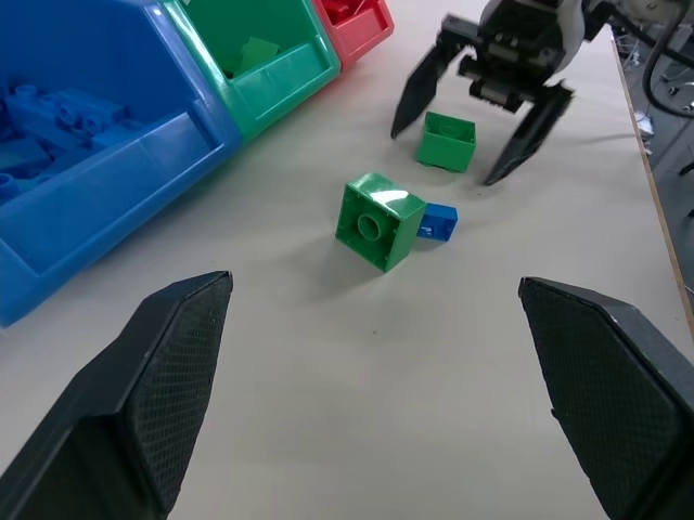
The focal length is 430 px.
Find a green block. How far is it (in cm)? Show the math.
Location: (382, 216)
Opposite edges: (342, 199), (414, 242)
Size in the image = √((414 - 342)² + (242 - 199)²) = 84 px
Real size ≈ 3.9 cm
Depth = focal length · real size / size in the image = 430 · 3.9 / 84 = 20.0 cm
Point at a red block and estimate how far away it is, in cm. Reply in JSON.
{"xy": [358, 24], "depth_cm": 31.1}
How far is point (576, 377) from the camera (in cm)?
7.9
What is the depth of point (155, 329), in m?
0.069
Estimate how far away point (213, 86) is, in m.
0.192
